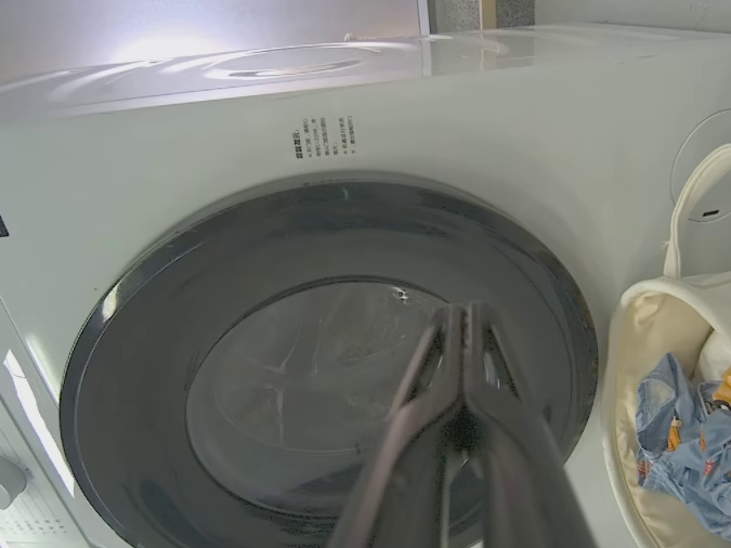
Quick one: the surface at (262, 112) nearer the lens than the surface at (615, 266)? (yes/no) Yes.
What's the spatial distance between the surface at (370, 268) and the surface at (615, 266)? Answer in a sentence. The surface at (370, 268) and the surface at (615, 266) sit about 9.5 inches from each other.
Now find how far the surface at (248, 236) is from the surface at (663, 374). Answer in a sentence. Taking depth into account, the surface at (663, 374) and the surface at (248, 236) are 16.1 inches apart.
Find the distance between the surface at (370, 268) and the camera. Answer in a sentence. The image puts the surface at (370, 268) at a depth of 17.6 inches.
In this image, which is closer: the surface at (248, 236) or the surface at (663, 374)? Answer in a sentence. Of the two, the surface at (248, 236) and the surface at (663, 374), the one nearest the camera is the surface at (248, 236).
